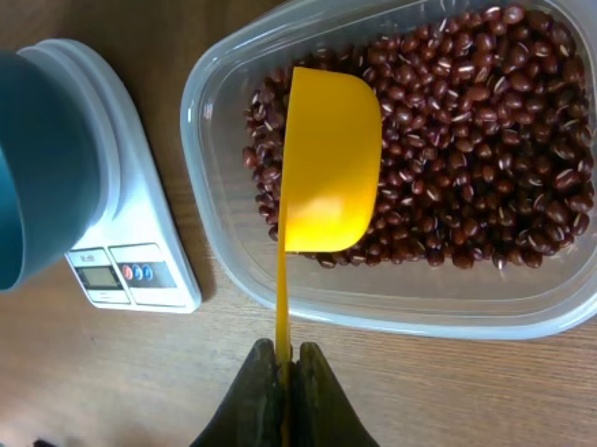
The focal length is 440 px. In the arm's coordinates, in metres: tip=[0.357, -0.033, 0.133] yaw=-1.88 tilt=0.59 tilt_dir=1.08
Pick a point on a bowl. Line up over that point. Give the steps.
Bowl: pixel (7, 224)
Spot straight below the gripper: (433, 222)
Error right in the image ~ -0.332 m
Error up in the image ~ -0.069 m
Image right, in the arm's axes = (cos(yaw), sin(yaw)) = (cos(-1.88), sin(-1.88)) = (-0.304, -0.953)
Image up, in the arm's axes = (-sin(yaw), cos(yaw)) = (0.953, -0.304)
Move = error right * image right + error up * image up = -0.332 * (-0.304, -0.953) + (-0.069) * (0.953, -0.304) = (0.035, 0.337) m
New position = tip + move = (0.357, -0.033) + (0.035, 0.337) = (0.392, 0.304) m
Length of the move = sqrt(0.035**2 + 0.337**2) = 0.339 m
Lined up before the move (within 0.02 m)? 0.339 >= 0.02, so no
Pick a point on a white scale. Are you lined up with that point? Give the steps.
White scale: pixel (126, 258)
Spot straight below the gripper: (433, 222)
Error right in the image ~ -0.242 m
Error up in the image ~ -0.093 m
Image right, in the arm's axes = (cos(yaw), sin(yaw)) = (cos(-1.88), sin(-1.88)) = (-0.304, -0.953)
Image up, in the arm's axes = (-sin(yaw), cos(yaw)) = (0.953, -0.304)
Move = error right * image right + error up * image up = -0.242 * (-0.304, -0.953) + (-0.093) * (0.953, -0.304) = (-0.015, 0.259) m
New position = tip + move = (0.357, -0.033) + (-0.015, 0.259) = (0.342, 0.226) m
Length of the move = sqrt((-0.015)**2 + 0.259**2) = 0.259 m
Lined up (within 0.02 m)? 0.259 >= 0.02, so no
